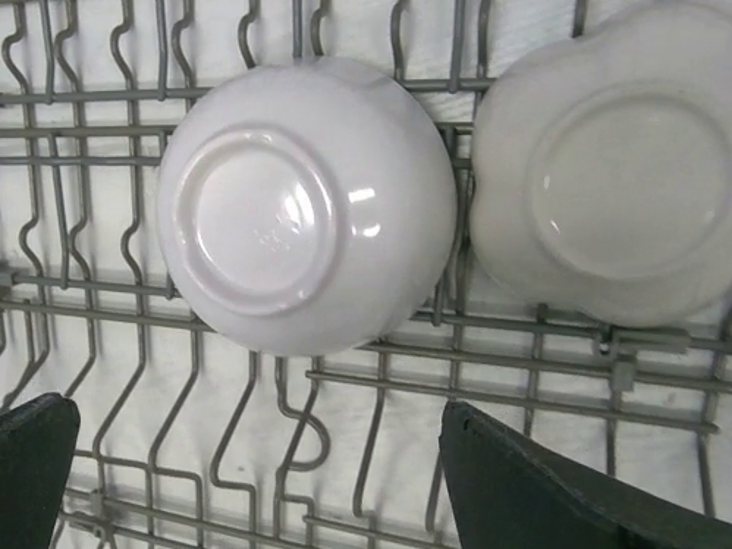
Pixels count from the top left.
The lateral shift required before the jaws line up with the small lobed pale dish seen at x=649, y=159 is 10 centimeters right.
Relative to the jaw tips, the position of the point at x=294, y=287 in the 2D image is higher.
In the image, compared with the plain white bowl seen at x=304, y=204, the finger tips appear lower.
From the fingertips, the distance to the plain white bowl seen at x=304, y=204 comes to 7 centimeters.
